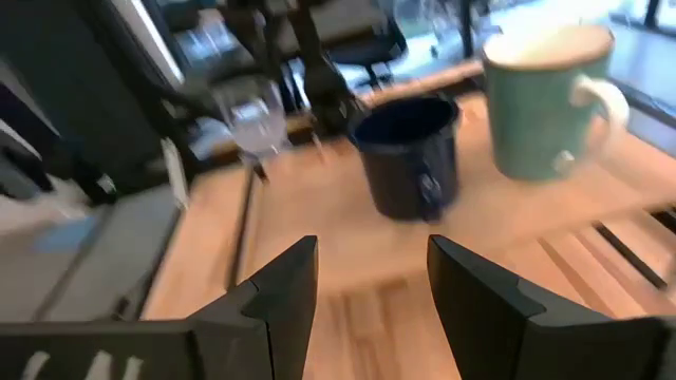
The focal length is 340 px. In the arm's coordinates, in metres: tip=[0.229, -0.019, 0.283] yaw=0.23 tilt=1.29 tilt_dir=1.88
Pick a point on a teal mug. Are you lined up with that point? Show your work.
Teal mug: pixel (547, 88)
Spot straight below the gripper: below the image
Error right in the image ≈ 0.138 m
Error up in the image ≈ 0.179 m
Image right, in the arm's axes = (cos(yaw), sin(yaw)) = (cos(0.23), sin(0.23)) = (0.974, 0.228)
Image up, in the arm's axes = (-sin(yaw), cos(yaw)) = (-0.228, 0.974)
Move = error right × image right + error up × image up = 0.138 × (0.974, 0.228) + 0.179 × (-0.228, 0.974) = (0.094, 0.206) m
New position = tip + move = (0.229, -0.019) + (0.094, 0.206) = (0.323, 0.187) m
Distance to move = √(0.094² + 0.206²) = 0.226 m
Lined up (within 0.02 m)? 0.226 ≥ 0.02, so no
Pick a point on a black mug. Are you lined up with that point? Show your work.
Black mug: pixel (402, 136)
Spot straight below the gripper: below the image
Error right in the image ≈ 0.026 m
Error up in the image ≈ 0.242 m
Image right, in the arm's axes = (cos(yaw), sin(yaw)) = (cos(0.23), sin(0.23)) = (0.974, 0.228)
Image up, in the arm's axes = (-sin(yaw), cos(yaw)) = (-0.228, 0.974)
Move = error right × image right + error up × image up = 0.026 × (0.974, 0.228) + 0.242 × (-0.228, 0.974) = (-0.030, 0.242) m
New position = tip + move = (0.229, -0.019) + (-0.030, 0.242) = (0.199, 0.223) m
Distance to move = √((-0.030)² + 0.242²) = 0.244 m
Lined up (within 0.02 m)? 0.244 ≥ 0.02, so no
